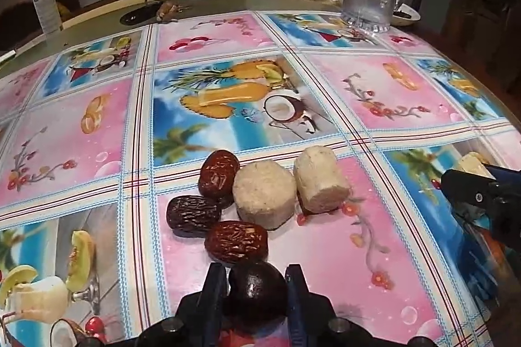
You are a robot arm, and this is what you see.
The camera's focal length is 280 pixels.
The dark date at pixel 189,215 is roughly 27mm across.
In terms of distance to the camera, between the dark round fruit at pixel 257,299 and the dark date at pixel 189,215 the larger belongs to the dark date.
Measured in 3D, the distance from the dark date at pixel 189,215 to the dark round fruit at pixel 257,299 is 53mm.
